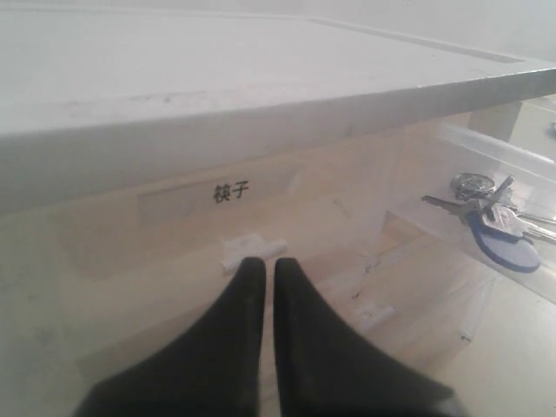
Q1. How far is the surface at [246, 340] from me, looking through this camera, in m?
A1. 0.073

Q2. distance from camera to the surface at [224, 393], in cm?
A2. 5.3

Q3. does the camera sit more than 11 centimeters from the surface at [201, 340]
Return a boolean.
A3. False

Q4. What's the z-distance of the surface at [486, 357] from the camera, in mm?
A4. 357

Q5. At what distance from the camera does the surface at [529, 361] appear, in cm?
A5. 35.5

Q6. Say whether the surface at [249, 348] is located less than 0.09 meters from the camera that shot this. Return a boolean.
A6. True

